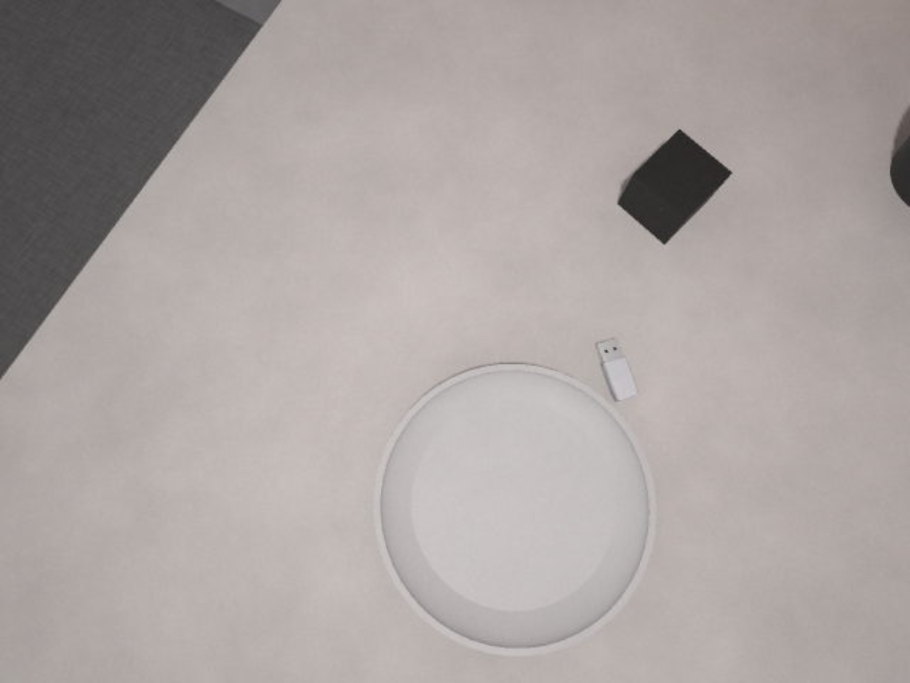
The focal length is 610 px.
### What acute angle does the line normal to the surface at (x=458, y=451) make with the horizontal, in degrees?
90 deg.

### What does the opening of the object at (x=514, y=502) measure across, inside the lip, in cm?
14.6 cm.

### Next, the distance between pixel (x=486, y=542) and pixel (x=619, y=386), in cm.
11.5 cm.

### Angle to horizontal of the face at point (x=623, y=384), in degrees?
2 deg.

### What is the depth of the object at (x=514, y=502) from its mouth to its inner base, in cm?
1.0 cm.

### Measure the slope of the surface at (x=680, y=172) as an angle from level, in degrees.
0 deg.

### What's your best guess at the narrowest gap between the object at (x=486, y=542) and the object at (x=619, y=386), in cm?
0.7 cm.

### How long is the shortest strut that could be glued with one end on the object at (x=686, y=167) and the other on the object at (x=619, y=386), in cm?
6.9 cm.

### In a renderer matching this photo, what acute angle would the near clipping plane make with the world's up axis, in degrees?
77 deg.

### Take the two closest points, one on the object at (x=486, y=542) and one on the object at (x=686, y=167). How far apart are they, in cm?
10.4 cm.

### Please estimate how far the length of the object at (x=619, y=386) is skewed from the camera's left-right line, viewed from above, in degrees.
74 deg.

